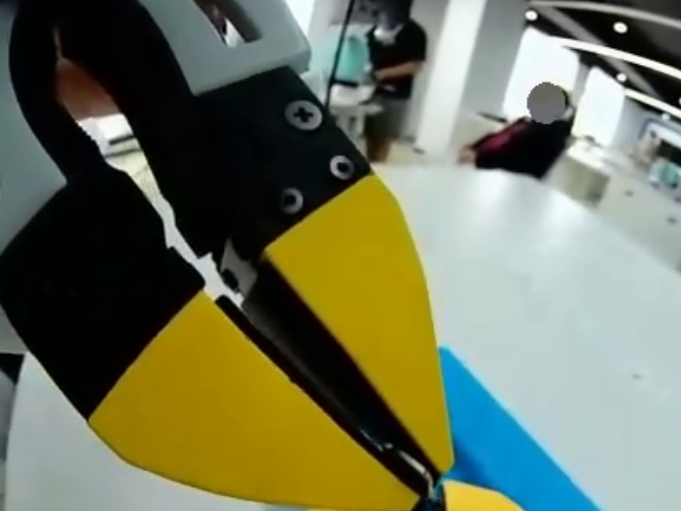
**Please report the distance between the lens and point x=603, y=118. Report lengths in m. A rough figure will do. Reply in plain English.**
Roughly 3.8 m from the viewpoint.

**camera to point x=465, y=42 distance pls
Report lengths in m. A rough figure will do. Reply in plain English.**
About 2.8 m.

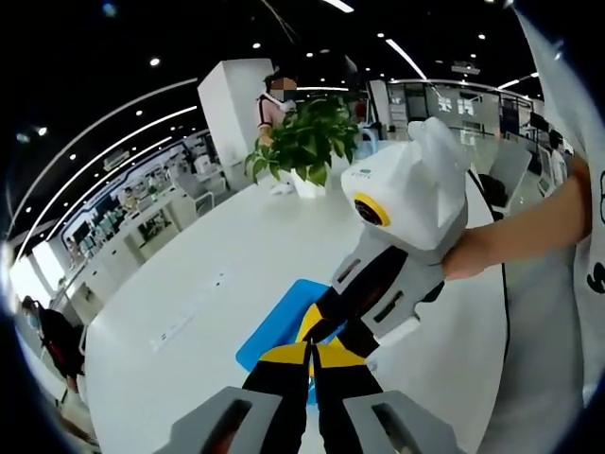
**Please report the distance between the lens and point x=326, y=163. Report lengths in m. A rough figure will do. Reply in plain English.**
Roughly 0.6 m from the viewpoint.

**camera to point x=381, y=170 distance pls
Report lengths in m. A rough figure will do. Reply in plain English.**
About 0.1 m.

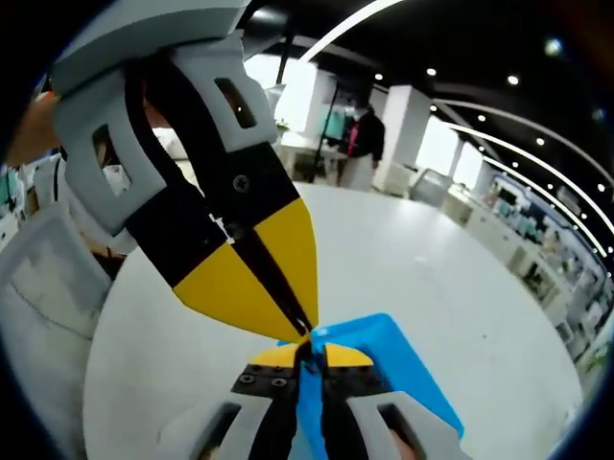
**Please report the distance between the lens and point x=411, y=285. Report lengths in m. A rough figure will do. Reply in plain English.**
Roughly 0.4 m from the viewpoint.

**camera to point x=459, y=153 distance pls
Report lengths in m. A rough figure will do. Reply in plain English.**
About 3.6 m.

